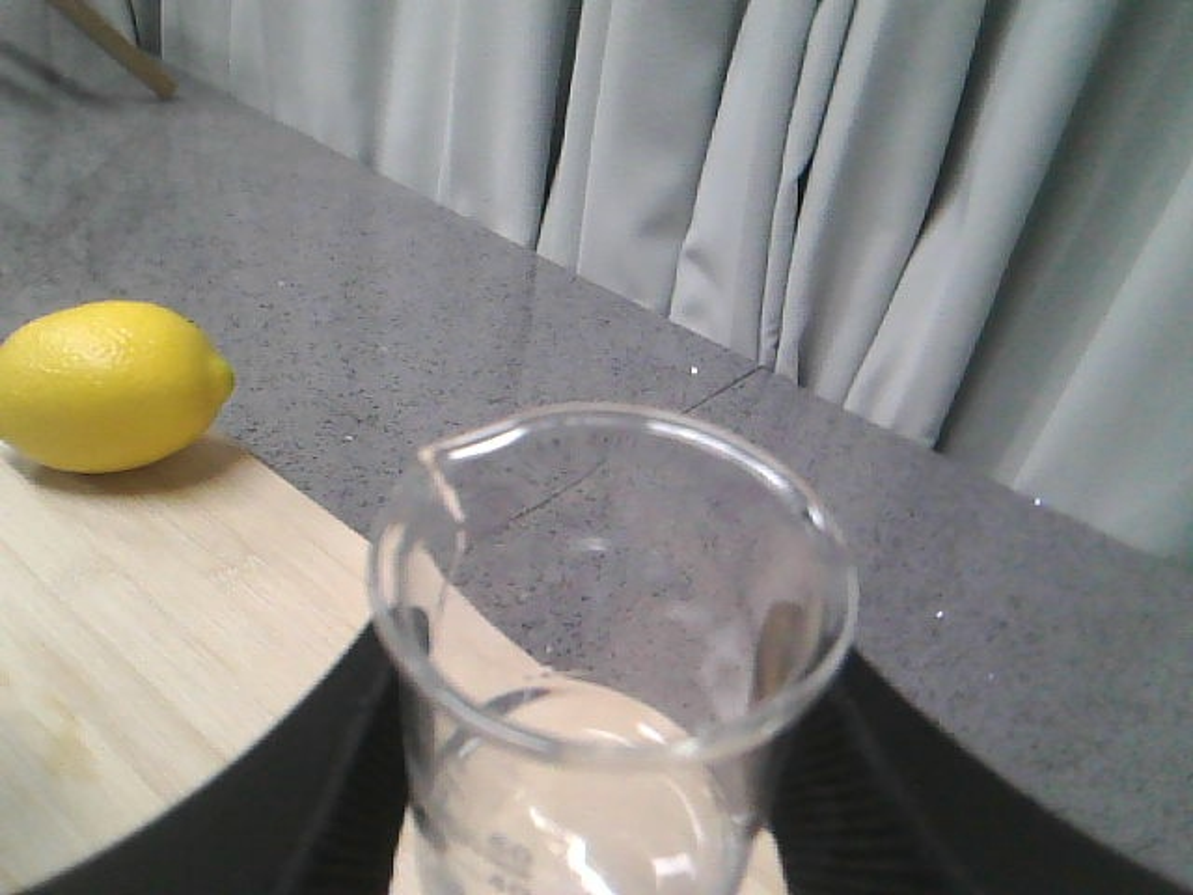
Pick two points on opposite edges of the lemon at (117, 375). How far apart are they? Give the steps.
Actual span: about 6.5 cm
Edge pixels: (117, 301), (117, 470)
Apparent span = 470 - 301 = 169 px
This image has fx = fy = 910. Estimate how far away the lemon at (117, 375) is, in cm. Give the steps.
Distance from the camera = focal length * actual span / apparent span = 910 * 6.5 / 169 = 35.0 cm
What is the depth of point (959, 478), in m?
0.544
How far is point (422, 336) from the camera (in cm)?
56.2
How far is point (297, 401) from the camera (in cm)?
47.5
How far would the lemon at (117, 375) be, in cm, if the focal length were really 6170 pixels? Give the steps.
Distance from the camera = focal length * actual span / apparent span = 6170 * 6.5 / 169 = 237.3 cm
